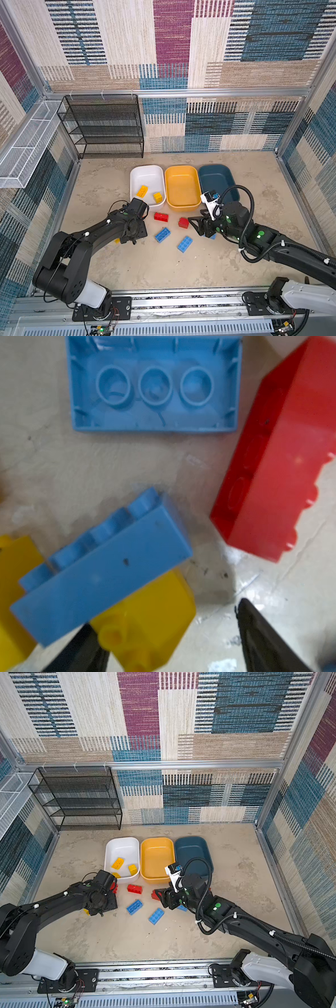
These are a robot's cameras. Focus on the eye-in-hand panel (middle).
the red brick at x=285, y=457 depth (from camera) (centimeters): 5.8
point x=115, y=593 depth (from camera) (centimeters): 6.4
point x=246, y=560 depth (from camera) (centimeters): 9.5
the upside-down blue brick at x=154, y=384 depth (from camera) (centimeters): 7.7
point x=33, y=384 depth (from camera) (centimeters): 8.3
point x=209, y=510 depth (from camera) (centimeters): 9.1
